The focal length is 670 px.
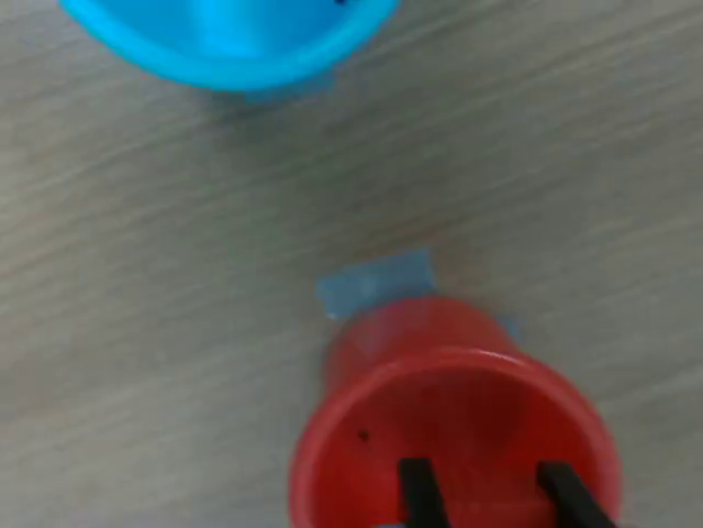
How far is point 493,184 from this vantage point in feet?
0.808

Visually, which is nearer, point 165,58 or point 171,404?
point 165,58

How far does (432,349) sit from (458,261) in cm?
7.5

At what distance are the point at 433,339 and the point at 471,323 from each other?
3.3cm

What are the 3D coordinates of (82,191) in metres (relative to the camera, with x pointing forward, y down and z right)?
(0.246, -0.027, -0.097)

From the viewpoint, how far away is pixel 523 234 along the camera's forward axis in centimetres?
25.1

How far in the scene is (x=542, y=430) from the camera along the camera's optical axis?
0.239m

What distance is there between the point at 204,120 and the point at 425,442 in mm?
148

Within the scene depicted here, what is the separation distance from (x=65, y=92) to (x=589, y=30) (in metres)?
0.183

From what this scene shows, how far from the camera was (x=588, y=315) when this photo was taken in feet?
0.852

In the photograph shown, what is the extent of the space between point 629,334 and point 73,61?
8.95 inches

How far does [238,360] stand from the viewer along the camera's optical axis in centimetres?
26.4

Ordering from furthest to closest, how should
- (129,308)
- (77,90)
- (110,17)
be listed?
(129,308) > (77,90) > (110,17)

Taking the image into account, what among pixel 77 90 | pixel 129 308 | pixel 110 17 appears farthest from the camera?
pixel 129 308

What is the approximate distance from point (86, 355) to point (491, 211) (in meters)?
0.165

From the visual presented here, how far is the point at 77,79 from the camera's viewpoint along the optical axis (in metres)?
0.236

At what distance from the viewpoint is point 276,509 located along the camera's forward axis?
281mm

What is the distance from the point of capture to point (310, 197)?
24.7cm

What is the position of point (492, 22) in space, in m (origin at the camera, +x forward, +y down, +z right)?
(0.232, -0.083, 0.049)

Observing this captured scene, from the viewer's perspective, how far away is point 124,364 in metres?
0.264

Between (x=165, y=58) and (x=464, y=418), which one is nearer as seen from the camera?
(x=165, y=58)

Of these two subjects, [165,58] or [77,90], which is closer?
[165,58]

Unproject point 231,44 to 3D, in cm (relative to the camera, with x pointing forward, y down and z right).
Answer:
(22.6, -7.4, -4.0)
